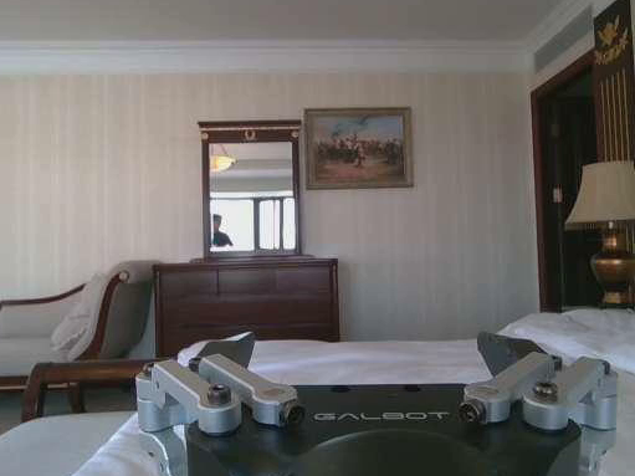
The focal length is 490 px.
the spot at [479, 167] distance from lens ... 3.64 m
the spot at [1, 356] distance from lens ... 2.87 m
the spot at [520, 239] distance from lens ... 3.63 m
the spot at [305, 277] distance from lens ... 3.11 m
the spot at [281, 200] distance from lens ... 3.55 m
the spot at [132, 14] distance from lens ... 3.14 m
